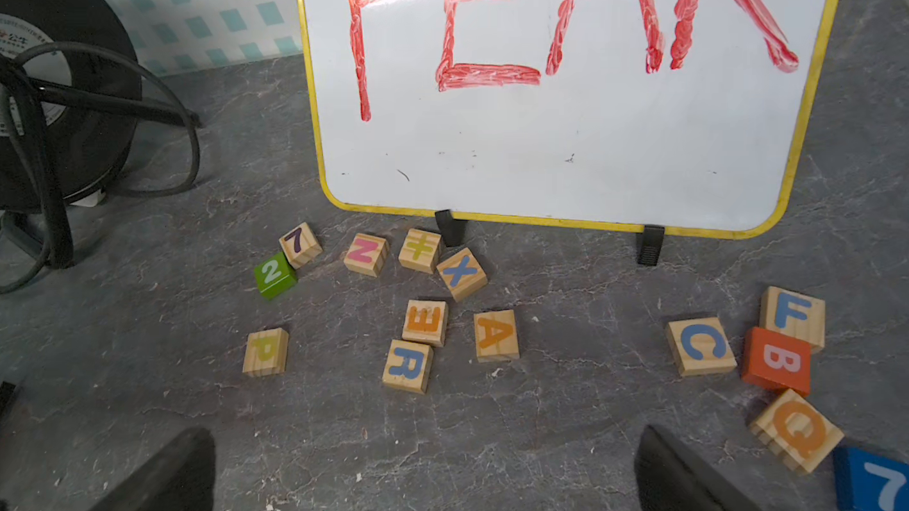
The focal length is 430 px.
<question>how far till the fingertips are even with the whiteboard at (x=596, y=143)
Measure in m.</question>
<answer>~0.235 m</answer>
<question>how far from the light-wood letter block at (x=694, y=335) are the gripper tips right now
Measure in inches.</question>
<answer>~9.9 in</answer>
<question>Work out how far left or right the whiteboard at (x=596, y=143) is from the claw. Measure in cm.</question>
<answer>Right by 11.9 cm</answer>
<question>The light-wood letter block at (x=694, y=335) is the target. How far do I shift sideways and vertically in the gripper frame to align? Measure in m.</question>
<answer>Right by 0.171 m, down by 0.099 m</answer>
